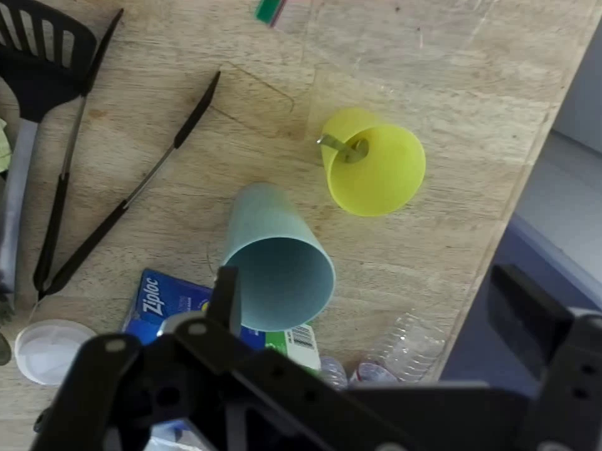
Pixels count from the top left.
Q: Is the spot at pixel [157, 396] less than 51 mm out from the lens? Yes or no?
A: no
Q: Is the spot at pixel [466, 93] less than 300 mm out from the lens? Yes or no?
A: no
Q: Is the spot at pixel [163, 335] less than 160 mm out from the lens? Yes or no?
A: yes
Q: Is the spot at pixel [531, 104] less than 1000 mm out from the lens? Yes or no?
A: yes
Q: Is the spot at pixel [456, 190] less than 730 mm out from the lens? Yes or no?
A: yes
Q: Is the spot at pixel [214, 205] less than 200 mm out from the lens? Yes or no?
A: no
